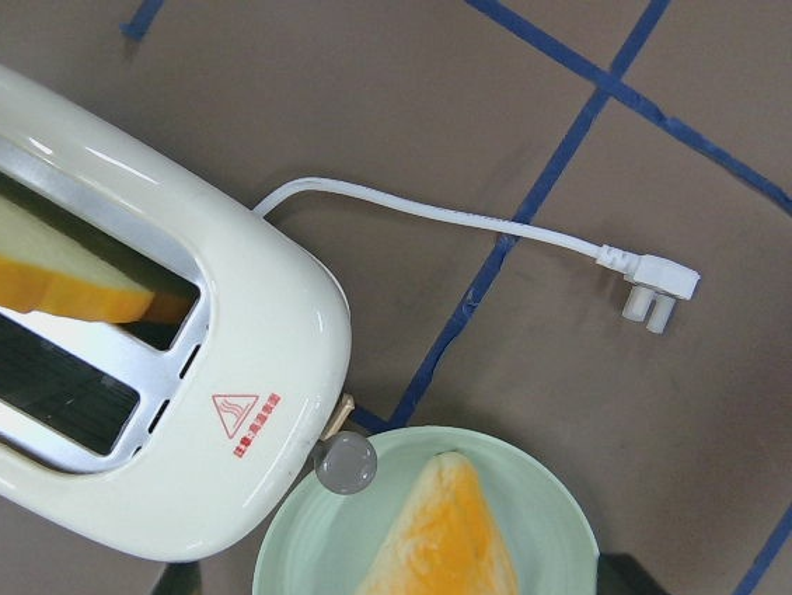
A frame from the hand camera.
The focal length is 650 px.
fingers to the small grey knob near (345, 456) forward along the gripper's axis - 0.09 meters
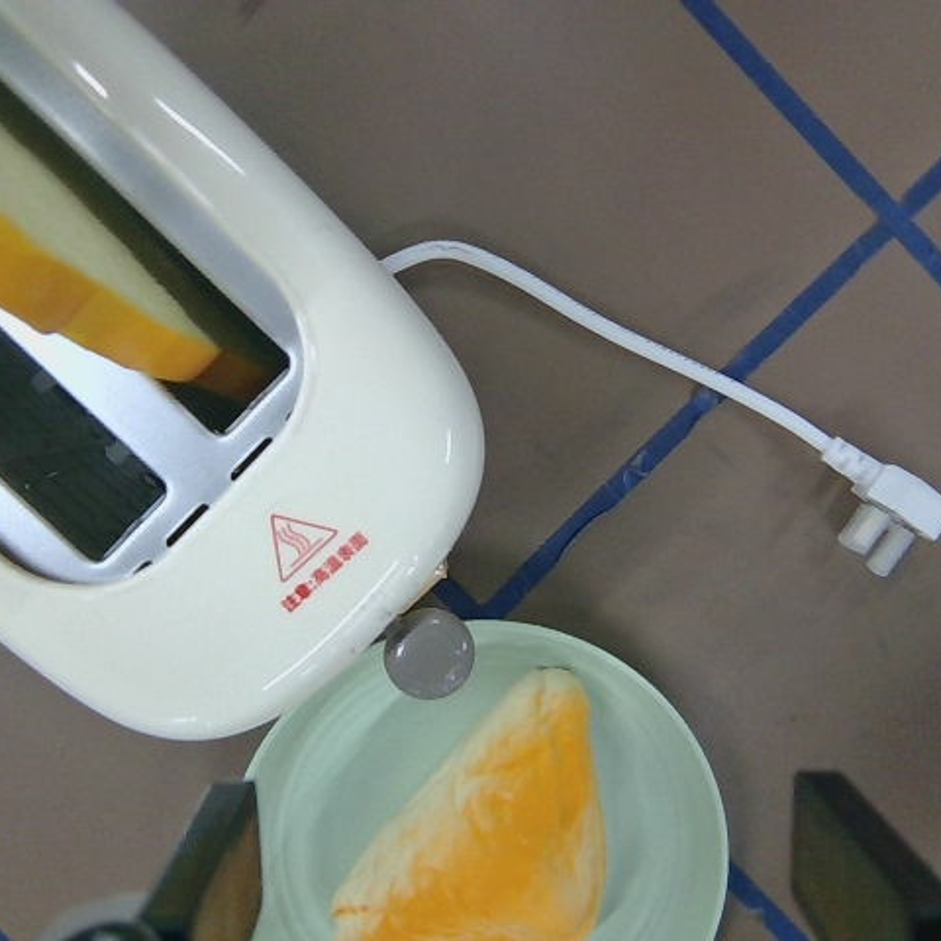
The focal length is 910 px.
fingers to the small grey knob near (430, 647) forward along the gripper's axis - 0.08 meters
